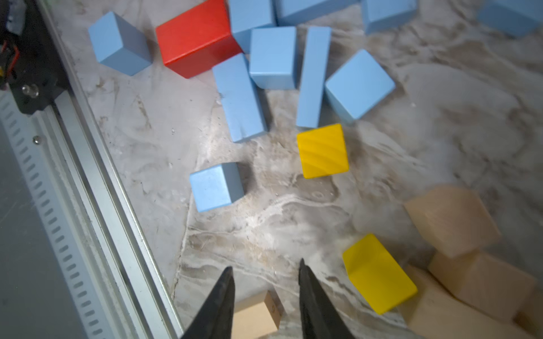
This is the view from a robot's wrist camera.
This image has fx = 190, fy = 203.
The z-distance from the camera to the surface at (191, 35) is 14.1 cm.
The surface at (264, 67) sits 13.1 cm from the camera.
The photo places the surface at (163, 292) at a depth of 19.7 cm.
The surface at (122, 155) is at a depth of 19.9 cm.
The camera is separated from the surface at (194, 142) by 17.9 cm.
